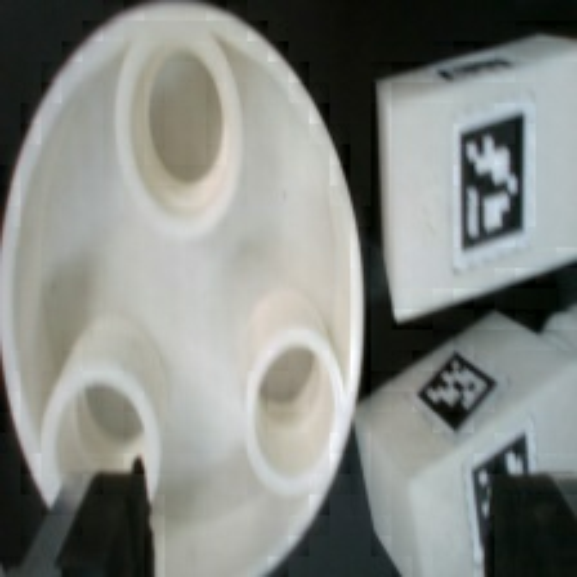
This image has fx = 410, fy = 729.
Quick one: depth of the surface at column 392, row 284 in centimeters?

Looks like 12.2 centimetres.

If you stretched a string from the surface at column 248, row 230 straight to the surface at column 117, row 238, how long would it be in centimeters?

Close to 4.1 centimetres.

What's the depth to the surface at column 117, row 238 in centimeters?

It's 12.8 centimetres away.

What distance is the surface at column 248, row 230 from the camera at in centimeters?

Somewhere near 13.4 centimetres.

Which object has the greater depth, the surface at column 88, row 529 or the surface at column 552, row 395?

My answer is the surface at column 552, row 395.

Not the pixel distance, the real one: how far is the surface at column 88, row 529 from the surface at column 392, row 284 in centimeters?

About 8.6 centimetres apart.

Checking: how far is the surface at column 356, row 57 from my camera right now in centimeters?

I'd estimate 14.1 centimetres.

